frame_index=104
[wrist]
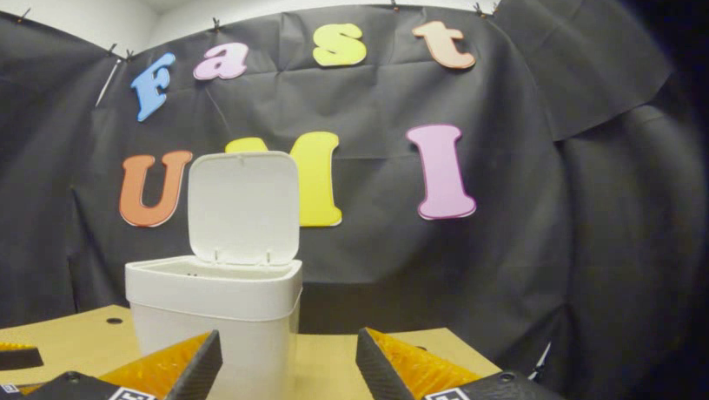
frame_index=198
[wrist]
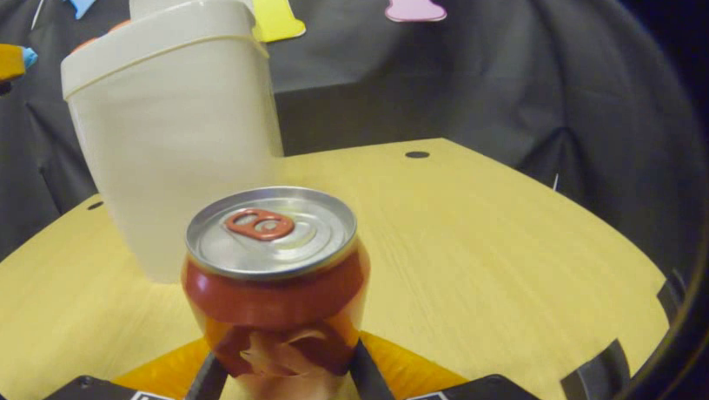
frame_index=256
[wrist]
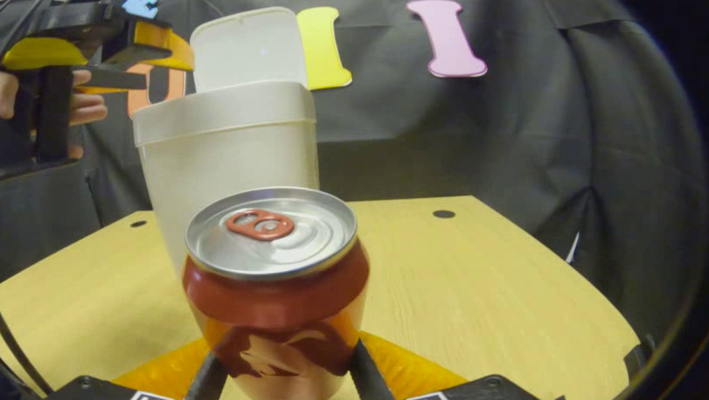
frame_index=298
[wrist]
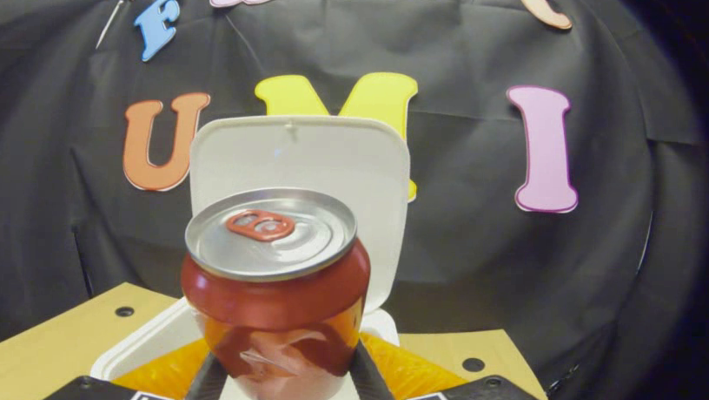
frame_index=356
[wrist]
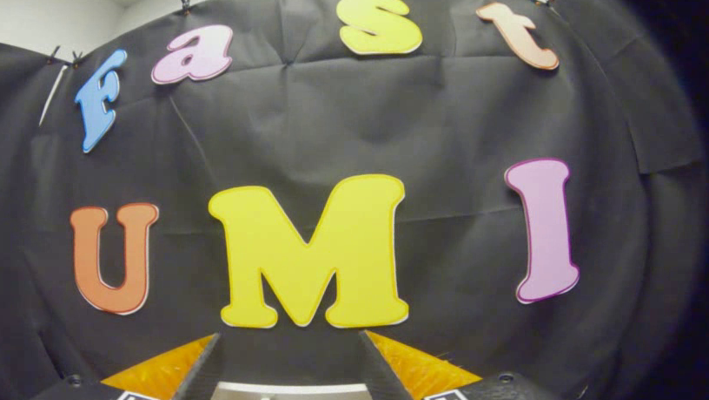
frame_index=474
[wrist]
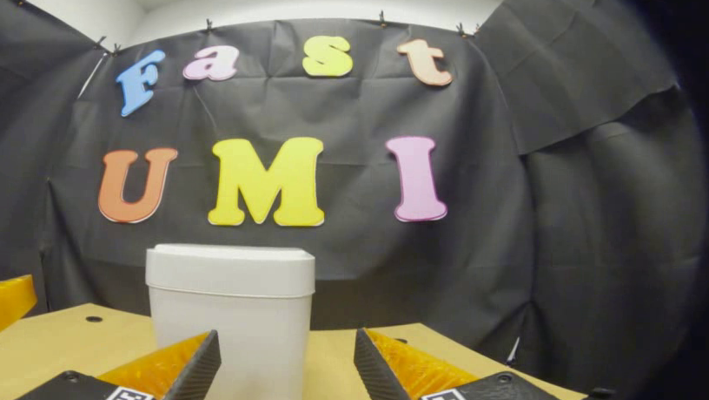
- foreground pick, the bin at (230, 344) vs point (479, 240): bin at (230, 344)
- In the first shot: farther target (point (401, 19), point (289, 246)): point (401, 19)
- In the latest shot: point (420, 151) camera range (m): 0.85
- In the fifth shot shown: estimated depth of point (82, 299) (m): 0.39
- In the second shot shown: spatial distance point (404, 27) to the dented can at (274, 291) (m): 0.73
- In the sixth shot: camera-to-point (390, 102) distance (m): 0.90
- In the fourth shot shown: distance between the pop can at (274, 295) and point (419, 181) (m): 0.50
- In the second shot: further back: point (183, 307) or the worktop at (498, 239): worktop at (498, 239)
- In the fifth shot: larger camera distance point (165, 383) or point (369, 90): point (369, 90)
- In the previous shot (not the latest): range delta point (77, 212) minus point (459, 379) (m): 0.35
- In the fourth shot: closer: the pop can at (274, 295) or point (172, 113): pop can at (274, 295)
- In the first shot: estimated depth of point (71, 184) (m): 0.68
